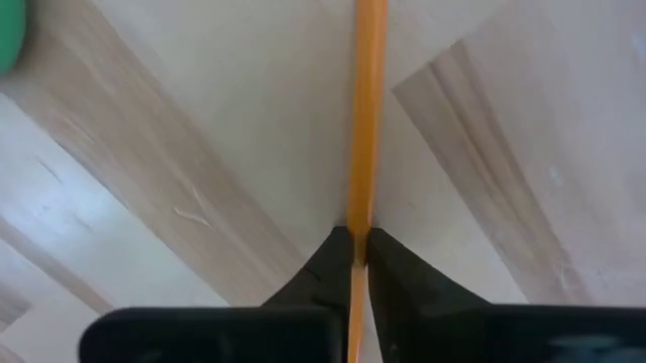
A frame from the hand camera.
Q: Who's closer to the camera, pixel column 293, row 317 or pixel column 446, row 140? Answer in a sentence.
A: In this photo, of pixel column 293, row 317 and pixel column 446, row 140, the one closer to the camera is pixel column 293, row 317.
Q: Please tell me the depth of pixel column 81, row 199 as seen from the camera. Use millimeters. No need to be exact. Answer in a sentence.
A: From the viewpoint of this photo, pixel column 81, row 199 is 103 mm away.
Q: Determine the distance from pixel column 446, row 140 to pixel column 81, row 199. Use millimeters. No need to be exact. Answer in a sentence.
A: Going straight from pixel column 446, row 140 to pixel column 81, row 199 covers 115 mm.
